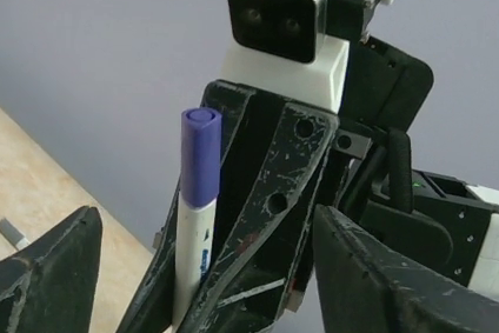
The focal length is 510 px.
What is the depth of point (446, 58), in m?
0.614
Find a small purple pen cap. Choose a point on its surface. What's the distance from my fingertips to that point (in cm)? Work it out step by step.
Where the fingertips would meet: at (206, 218), depth ≈ 14.9 cm
Small purple pen cap: at (199, 119), depth ≈ 15.3 cm
Forward = object depth - fingertip depth = 15.3 - 14.9 = 0.4 cm
Right of the fingertips ≈ -0.2 cm
Down from the fingertips ≈ -2.9 cm
Total distance = sqrt(forward^2 + right^2 + down^2) = sqrt(0.4^2 + (-0.2)^2 + (-2.9)^2) = 2.9 cm
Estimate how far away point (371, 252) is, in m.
0.105
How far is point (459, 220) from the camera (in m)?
0.285
